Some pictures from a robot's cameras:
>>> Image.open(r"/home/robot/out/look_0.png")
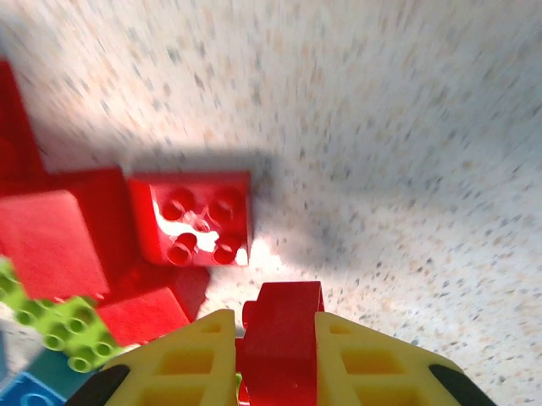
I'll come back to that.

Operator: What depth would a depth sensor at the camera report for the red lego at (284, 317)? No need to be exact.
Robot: 0.09 meters
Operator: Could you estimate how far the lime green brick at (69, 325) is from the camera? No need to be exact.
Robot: 0.14 meters
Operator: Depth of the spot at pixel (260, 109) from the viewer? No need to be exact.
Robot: 0.12 meters
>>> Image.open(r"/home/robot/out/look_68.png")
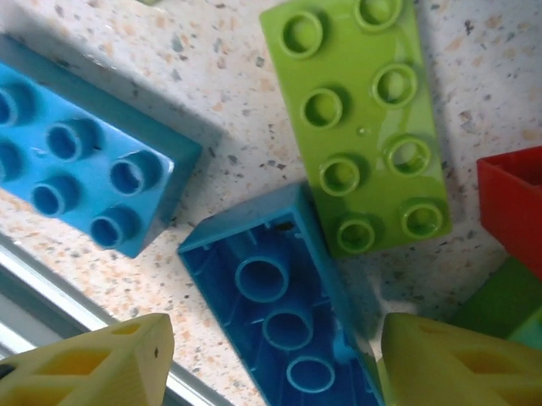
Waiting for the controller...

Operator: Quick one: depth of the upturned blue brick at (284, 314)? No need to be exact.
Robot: 0.10 meters
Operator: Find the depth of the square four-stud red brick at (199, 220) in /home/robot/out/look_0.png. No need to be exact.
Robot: 0.12 meters
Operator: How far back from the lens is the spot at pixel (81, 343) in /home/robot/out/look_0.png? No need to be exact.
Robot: 0.15 meters
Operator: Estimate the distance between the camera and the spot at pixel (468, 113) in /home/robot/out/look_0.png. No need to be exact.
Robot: 0.12 meters
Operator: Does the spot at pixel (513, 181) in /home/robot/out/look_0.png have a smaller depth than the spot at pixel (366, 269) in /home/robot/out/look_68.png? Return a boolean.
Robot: false
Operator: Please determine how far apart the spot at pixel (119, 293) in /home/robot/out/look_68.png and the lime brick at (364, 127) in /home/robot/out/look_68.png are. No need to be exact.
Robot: 0.10 meters
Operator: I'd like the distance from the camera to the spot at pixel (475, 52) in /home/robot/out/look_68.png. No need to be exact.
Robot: 0.08 meters
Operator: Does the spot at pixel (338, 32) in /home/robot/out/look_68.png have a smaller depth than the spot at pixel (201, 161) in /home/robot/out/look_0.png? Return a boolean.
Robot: true
